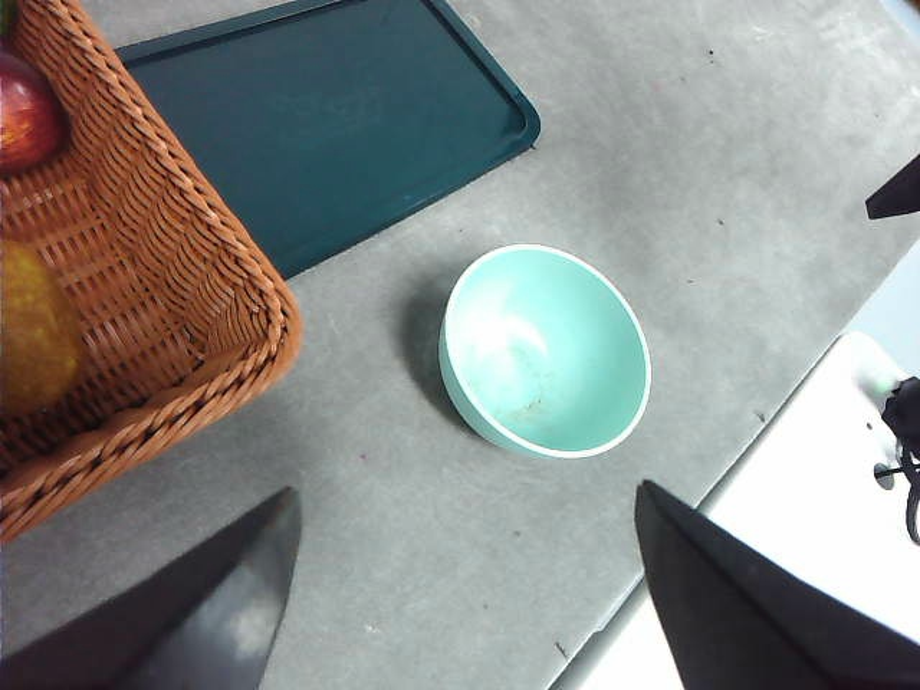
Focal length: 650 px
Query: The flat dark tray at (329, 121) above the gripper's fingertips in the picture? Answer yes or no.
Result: yes
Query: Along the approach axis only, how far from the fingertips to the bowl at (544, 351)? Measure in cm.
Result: approximately 27.3 centimetres
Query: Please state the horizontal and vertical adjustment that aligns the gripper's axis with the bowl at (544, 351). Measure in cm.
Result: right by 4.4 centimetres, down by 7.4 centimetres
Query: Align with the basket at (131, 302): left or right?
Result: left
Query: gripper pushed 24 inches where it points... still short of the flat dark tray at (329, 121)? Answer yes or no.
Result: no
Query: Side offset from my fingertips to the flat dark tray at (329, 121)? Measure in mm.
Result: left by 89 millimetres
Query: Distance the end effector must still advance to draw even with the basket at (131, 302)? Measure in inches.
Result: approximately 7.7 inches
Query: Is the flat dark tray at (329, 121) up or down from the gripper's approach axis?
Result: up
